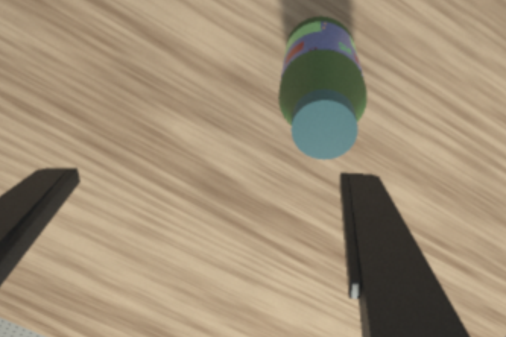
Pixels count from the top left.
Aligning with the point at (35, 258). Lateral correction? Vertical correction? Use centimeters. Count right and down as positive. (-20.4, 22.3)
Determine whether the bottle located at (322, 88) is within 20 cm of the end-effector fingertips. Answer yes or no. Yes.
i need the depth for the point at (35, 258)
Use centimeters. 40.8
